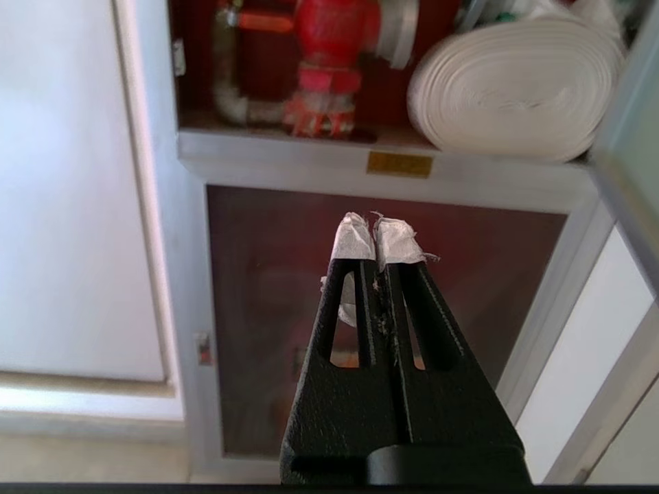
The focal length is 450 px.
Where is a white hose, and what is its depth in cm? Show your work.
Location: (512, 86)
Endpoints: (413, 77), (611, 93)
Size in the image = √((611 - 413)² + (93 - 77)²) = 199 px
True size ≈ 26.2 cm
Depth = focal length × true size / size in the image = 450 × 26.2 / 199 = 59.2 cm
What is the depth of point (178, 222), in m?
0.677
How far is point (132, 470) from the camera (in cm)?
121.7
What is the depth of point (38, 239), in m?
0.983
